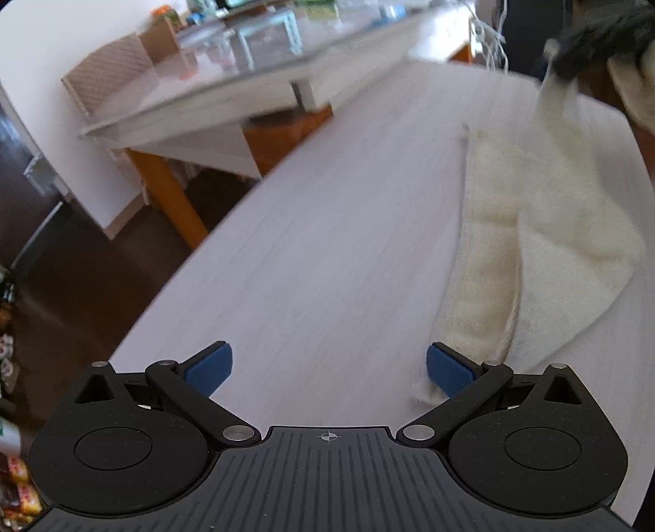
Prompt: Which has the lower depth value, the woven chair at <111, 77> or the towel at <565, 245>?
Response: The towel.

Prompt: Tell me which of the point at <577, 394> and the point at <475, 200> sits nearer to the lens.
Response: The point at <577, 394>.

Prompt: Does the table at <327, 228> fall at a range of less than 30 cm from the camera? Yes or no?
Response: Yes.

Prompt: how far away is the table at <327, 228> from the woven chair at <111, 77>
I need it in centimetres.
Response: 149.7 cm.

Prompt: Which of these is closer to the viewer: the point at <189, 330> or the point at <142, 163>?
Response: The point at <189, 330>.

